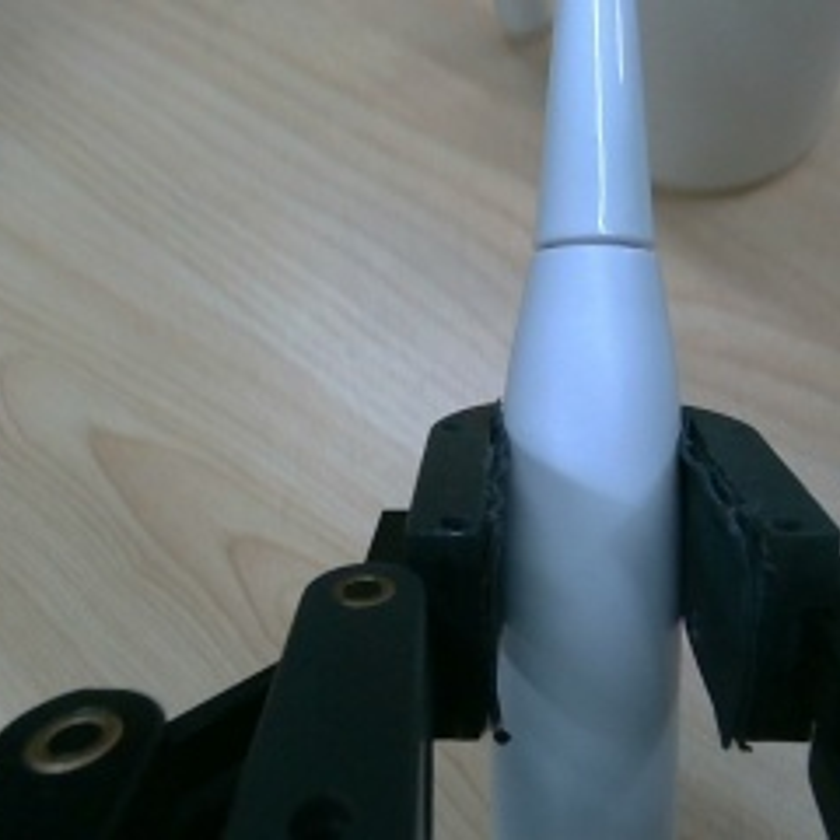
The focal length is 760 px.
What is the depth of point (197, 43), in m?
0.26
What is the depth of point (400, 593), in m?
0.07
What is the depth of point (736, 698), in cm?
7.8
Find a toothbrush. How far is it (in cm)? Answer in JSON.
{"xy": [589, 407], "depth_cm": 9.2}
